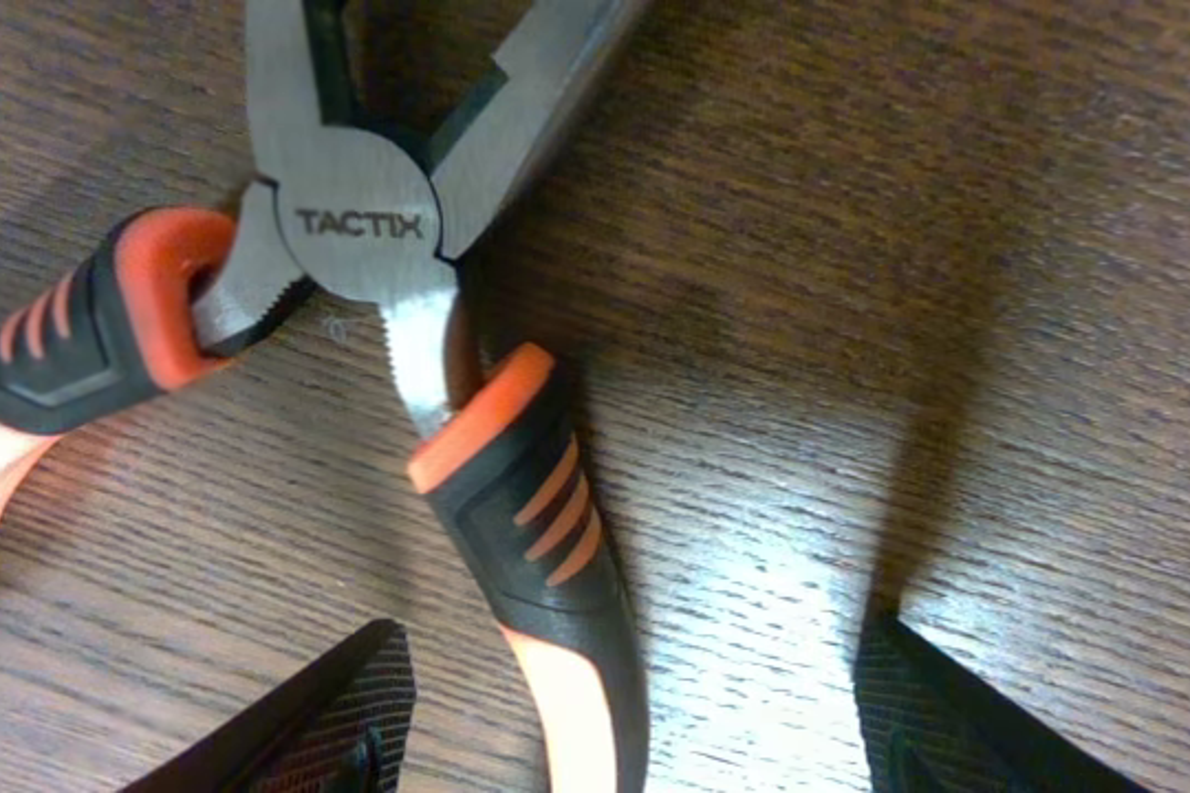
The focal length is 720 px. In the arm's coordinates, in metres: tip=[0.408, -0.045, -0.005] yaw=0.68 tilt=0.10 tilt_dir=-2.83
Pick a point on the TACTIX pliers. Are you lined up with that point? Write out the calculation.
TACTIX pliers: pixel (362, 221)
Going straight down, the gripper lands at: (628, 656)
Error right in the picture ≈ -0.025 m
Error up in the picture ≈ 0.057 m
Picture right, in the arm's axes = (cos(yaw), sin(yaw)) = (cos(0.68), sin(0.68)) = (0.778, 0.629)
Picture up, in the arm's axes = (-sin(yaw), cos(yaw)) = (-0.629, 0.778)
Move = error right × picture right + error up × picture up = -0.025 × (0.778, 0.629) + 0.057 × (-0.629, 0.778) = (-0.055, 0.029) m
New position = tip + move = (0.408, -0.045) + (-0.055, 0.029) = (0.353, -0.016) m
Distance to move = √((-0.055)² + 0.029²) = 0.062 m
Lined up (within 0.02 m)? 0.062 ≥ 0.02, so no
